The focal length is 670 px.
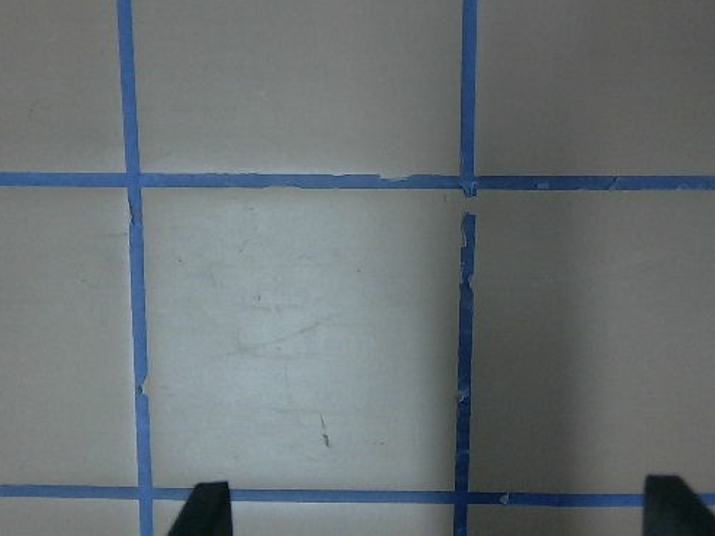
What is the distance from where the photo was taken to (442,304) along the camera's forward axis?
49.4 cm

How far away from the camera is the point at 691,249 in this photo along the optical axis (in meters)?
0.478

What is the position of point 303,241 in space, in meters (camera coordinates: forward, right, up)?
(0.492, -0.040, 0.019)

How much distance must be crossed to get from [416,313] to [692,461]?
0.778 ft

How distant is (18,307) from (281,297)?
0.645 ft

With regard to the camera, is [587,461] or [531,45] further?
[587,461]

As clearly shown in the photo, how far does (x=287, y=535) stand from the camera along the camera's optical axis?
528 mm

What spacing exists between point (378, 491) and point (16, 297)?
12.11 inches

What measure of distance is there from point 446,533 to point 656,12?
41.1cm

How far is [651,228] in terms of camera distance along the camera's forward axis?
47.7 centimetres

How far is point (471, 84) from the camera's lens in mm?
469

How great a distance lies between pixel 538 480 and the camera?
0.511 meters

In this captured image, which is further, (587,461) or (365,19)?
(587,461)

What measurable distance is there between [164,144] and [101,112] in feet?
0.165

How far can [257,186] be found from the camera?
488mm

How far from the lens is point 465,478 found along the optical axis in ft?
1.685

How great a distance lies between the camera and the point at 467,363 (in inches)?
19.68

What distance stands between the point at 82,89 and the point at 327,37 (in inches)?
7.05

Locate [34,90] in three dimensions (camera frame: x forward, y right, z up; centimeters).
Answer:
(48.6, -23.1, 12.7)

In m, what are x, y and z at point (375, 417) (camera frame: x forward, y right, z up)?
(0.510, 0.014, -0.113)

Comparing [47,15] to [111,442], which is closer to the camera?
[47,15]
